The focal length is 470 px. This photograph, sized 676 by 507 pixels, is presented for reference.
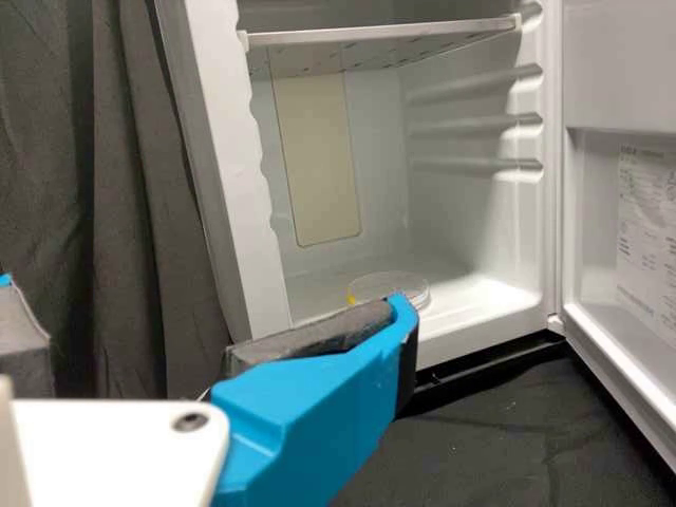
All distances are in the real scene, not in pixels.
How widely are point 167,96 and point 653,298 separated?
536 millimetres

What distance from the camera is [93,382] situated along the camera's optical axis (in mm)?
689

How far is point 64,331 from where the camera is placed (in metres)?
0.681

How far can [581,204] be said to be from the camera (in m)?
0.431

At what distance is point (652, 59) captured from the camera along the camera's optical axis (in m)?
0.310

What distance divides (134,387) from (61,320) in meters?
0.139

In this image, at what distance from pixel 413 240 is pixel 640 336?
33.9cm

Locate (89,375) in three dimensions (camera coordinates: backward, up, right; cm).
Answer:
(-69.3, -18.2, -35.5)

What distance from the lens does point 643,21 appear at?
1.022 feet

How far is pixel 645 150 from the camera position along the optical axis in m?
0.347

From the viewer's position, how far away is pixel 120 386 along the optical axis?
68.1 centimetres

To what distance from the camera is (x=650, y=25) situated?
1.004 ft

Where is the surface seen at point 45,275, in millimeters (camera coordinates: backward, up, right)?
(-653, -35, -394)

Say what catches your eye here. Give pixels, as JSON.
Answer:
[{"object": "clear round dish", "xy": [390, 286]}, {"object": "printed sheet", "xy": [646, 238]}]
